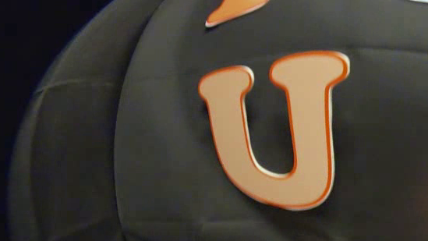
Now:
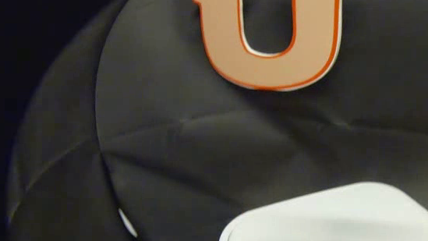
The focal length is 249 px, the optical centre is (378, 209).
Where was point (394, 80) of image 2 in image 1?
[382, 201]
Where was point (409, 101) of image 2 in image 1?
[396, 218]
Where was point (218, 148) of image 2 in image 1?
out of view
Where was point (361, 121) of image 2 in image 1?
[357, 235]
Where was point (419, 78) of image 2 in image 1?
[403, 198]
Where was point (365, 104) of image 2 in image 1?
[359, 222]
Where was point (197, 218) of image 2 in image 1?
out of view
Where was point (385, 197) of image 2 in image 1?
out of view
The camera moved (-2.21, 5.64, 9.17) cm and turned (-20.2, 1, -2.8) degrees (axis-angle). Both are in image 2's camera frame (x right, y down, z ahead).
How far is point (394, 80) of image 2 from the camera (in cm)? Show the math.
Match in image 1: (382, 201)
Lens distortion: too large to triangulate
Depth by eye ≈ 36.0 cm
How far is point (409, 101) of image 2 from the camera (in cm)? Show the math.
Match in image 1: (396, 218)
Lens distortion: too large to triangulate
Depth by eye ≈ 38.7 cm
